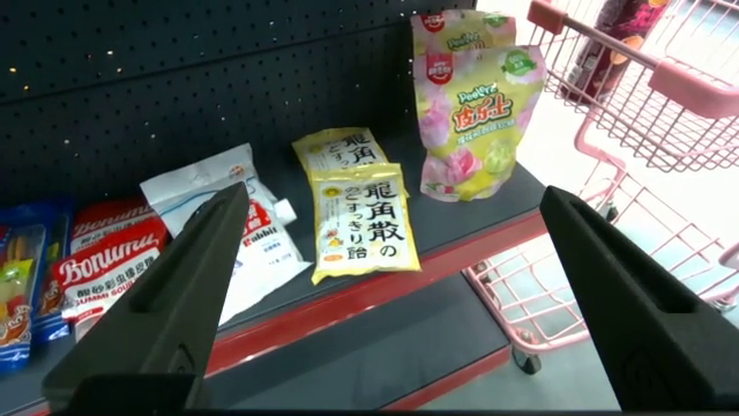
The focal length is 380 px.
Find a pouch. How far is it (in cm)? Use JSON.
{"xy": [473, 104], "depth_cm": 47.0}
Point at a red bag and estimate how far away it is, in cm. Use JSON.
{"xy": [103, 272], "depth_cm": 42.1}
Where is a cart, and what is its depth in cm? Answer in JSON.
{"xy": [681, 87], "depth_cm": 38.6}
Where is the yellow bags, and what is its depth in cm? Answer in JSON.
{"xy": [364, 220], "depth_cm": 49.3}
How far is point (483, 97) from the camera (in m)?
0.467
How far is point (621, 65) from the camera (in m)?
0.501
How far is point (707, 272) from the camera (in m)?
1.177
